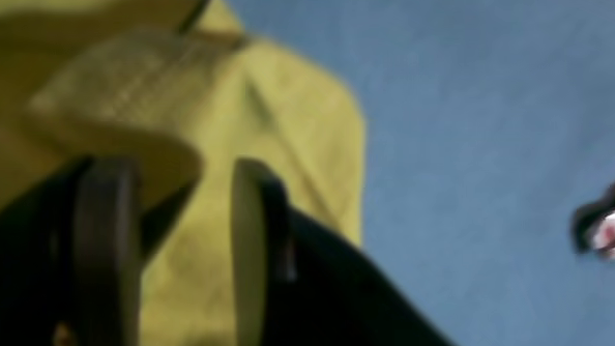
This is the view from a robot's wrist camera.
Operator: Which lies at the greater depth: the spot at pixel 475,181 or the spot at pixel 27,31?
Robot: spot at pixel 475,181
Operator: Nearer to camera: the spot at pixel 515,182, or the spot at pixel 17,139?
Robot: spot at pixel 17,139
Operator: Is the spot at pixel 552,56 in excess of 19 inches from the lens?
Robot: No.
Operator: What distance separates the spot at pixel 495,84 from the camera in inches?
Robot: 7.7
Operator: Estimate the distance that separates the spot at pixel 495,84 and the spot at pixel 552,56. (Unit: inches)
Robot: 0.8
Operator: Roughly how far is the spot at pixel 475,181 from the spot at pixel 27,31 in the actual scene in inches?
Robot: 5.7
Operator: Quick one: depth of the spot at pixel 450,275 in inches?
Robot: 8.2
